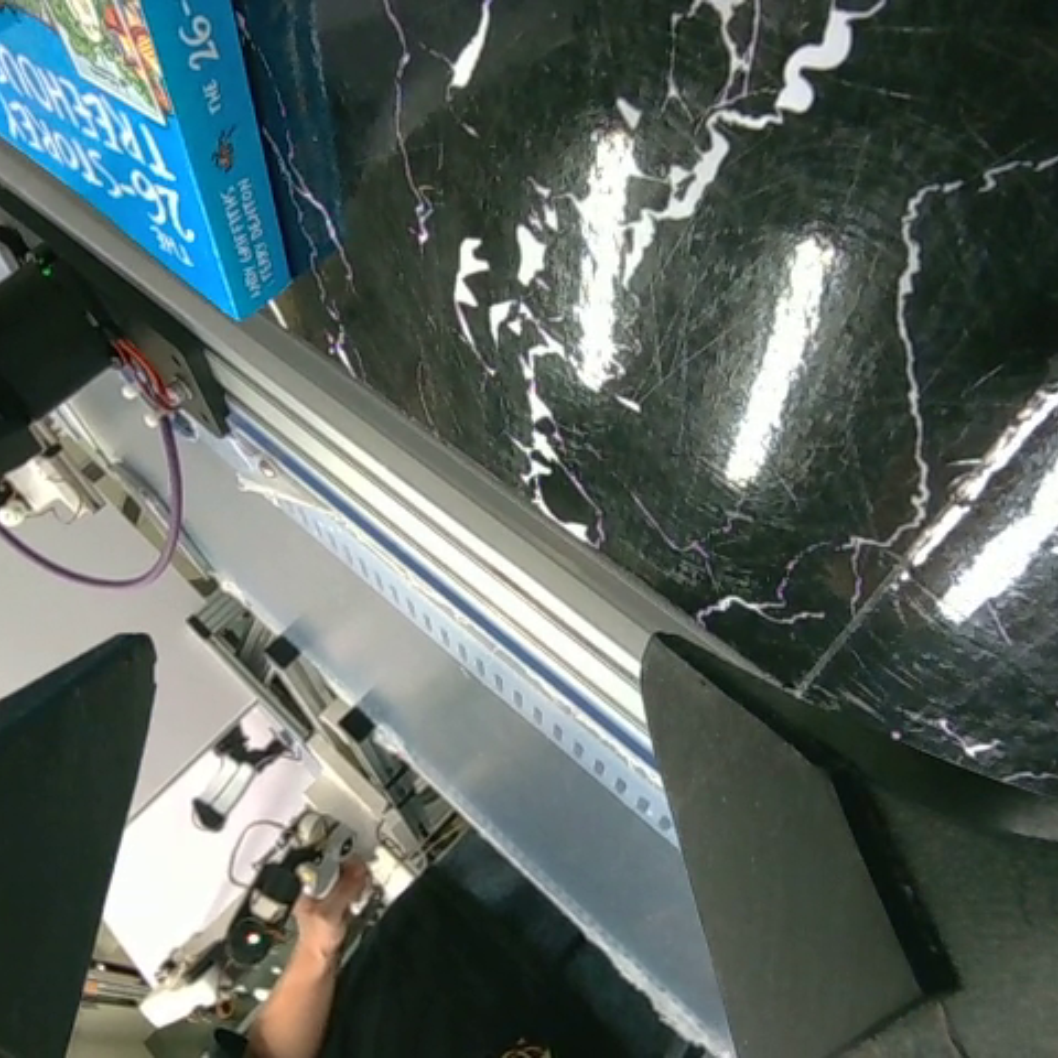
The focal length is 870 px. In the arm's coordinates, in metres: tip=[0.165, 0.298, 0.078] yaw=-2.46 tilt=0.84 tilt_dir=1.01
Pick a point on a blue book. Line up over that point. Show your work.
Blue book: at (120, 93)
Where the gripper would land: (657, 411)
Offset right in the picture ≈ -0.140 m
Offset up in the picture ≈ 0.012 m
Picture right, in the arm's axes = (cos(yaw), sin(yaw)) = (cos(-2.46), sin(-2.46)) = (-0.777, -0.630)
Picture up, in the arm's axes = (-sin(yaw), cos(yaw)) = (0.630, -0.777)
Move = offset right · picture right + offset up · picture up = -0.140 · (-0.777, -0.630) + 0.012 · (0.630, -0.777) = (0.116, 0.079) m
Target = tip + move = (0.165, 0.298) + (0.116, 0.079) = (0.281, 0.377) m
Distance to move = √(0.116² + 0.079²) = 0.140 m
Lined up to begin with (within 0.02 m)? 0.140 ≥ 0.02, so no
